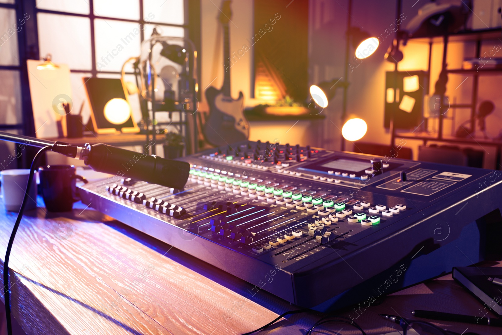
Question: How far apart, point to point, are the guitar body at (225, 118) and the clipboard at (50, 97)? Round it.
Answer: 1.0 metres

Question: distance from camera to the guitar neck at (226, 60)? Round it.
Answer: 3.0 metres

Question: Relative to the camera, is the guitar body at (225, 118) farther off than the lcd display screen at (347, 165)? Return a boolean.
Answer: True

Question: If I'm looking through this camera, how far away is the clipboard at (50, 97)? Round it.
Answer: 2.2 metres

